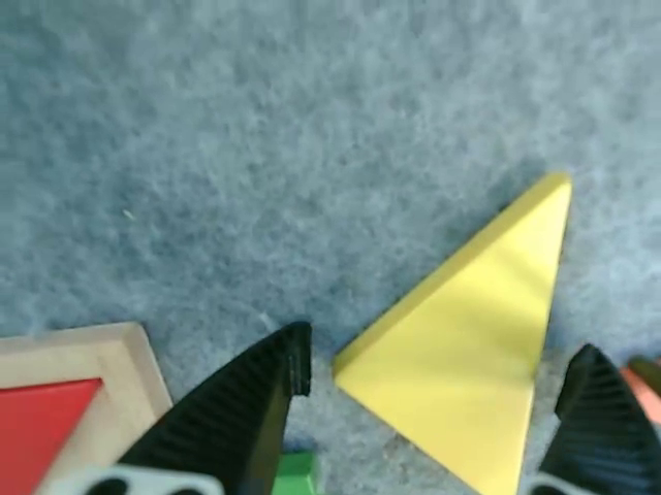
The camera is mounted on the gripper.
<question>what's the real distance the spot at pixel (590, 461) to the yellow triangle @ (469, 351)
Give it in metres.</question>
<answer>Roughly 0.038 meters in a straight line.</answer>
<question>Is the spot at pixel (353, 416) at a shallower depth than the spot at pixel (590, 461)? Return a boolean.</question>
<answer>False</answer>
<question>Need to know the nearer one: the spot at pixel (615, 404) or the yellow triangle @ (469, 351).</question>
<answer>the spot at pixel (615, 404)</answer>
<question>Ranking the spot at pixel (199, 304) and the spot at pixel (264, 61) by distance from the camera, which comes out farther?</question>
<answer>I'd go with the spot at pixel (199, 304).</answer>
